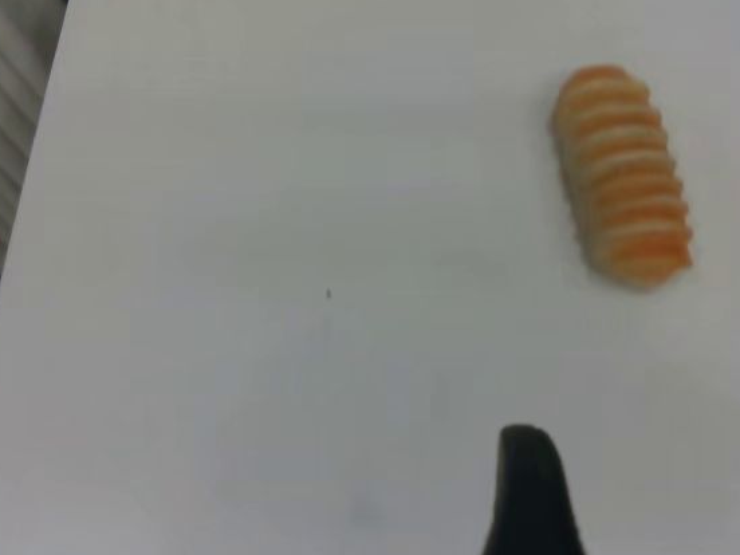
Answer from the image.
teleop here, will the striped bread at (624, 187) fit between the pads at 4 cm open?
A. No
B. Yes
A
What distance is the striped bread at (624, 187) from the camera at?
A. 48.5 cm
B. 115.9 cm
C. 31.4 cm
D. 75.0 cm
A
